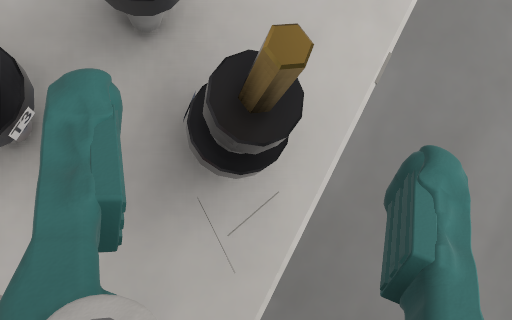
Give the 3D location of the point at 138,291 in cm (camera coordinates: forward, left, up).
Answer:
(24.3, 6.2, -6.9)

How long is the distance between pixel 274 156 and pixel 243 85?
0.189 ft

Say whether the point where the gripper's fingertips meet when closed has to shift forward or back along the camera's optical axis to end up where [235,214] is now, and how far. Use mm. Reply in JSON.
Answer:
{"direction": "forward", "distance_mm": 136}

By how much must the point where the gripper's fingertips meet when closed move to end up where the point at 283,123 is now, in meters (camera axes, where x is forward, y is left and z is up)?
(0.041, -0.008, 0.008)

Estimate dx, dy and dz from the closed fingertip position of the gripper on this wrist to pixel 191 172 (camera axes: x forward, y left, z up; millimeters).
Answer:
(135, 38, -12)

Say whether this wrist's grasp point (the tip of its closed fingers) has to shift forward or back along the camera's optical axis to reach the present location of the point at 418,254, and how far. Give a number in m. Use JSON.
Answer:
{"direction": "back", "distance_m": 0.030}

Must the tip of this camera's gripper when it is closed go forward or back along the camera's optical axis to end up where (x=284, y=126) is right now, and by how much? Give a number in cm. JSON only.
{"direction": "forward", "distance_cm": 4.1}

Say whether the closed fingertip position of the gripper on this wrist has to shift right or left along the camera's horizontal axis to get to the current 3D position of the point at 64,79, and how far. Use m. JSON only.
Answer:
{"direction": "left", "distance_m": 0.044}

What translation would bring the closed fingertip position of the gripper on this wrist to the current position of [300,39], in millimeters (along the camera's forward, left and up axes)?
(-3, -10, 26)

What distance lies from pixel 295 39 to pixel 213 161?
88 mm

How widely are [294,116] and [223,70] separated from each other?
3.0cm

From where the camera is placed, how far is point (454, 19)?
1.25 metres

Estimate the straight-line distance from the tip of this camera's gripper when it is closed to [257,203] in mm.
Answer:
142

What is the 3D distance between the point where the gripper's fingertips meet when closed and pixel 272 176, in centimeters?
14.4

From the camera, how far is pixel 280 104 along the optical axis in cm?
16.5

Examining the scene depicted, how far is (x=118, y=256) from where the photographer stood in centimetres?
24.4

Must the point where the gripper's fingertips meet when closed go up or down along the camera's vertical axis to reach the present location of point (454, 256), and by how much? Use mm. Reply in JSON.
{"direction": "down", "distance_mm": 25}

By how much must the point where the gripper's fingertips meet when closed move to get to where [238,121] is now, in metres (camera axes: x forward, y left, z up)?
(0.038, 0.008, 0.008)

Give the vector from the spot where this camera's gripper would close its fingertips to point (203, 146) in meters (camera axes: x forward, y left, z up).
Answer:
(0.074, 0.024, 0.001)

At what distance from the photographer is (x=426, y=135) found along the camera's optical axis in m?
1.18
